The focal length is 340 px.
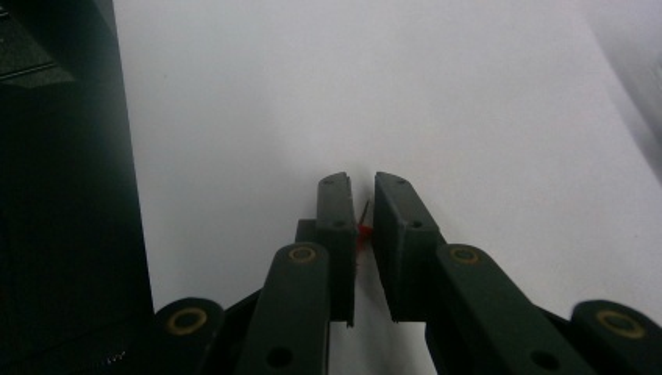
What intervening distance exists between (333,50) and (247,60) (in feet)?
0.107

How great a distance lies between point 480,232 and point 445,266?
50 mm

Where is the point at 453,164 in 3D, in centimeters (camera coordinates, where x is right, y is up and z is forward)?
(4.2, 0.8, 11.5)

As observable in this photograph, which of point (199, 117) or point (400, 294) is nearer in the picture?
point (400, 294)

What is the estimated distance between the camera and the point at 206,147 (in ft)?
0.399

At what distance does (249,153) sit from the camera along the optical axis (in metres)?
0.120

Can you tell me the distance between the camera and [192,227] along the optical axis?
0.378ft

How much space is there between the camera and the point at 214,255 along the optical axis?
113 millimetres

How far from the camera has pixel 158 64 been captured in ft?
0.428

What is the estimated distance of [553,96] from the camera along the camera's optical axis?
119mm

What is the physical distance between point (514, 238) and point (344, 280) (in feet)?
0.214

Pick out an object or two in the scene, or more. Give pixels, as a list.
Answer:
- small red pin [363, 232]

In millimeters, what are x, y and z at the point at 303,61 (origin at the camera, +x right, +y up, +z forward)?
(-10, 47, 127)

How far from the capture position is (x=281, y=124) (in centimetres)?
12.2

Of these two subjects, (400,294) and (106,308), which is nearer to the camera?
(400,294)

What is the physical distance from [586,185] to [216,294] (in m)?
0.125

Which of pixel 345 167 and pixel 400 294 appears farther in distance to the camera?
pixel 345 167

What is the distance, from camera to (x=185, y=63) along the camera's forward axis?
0.130 meters
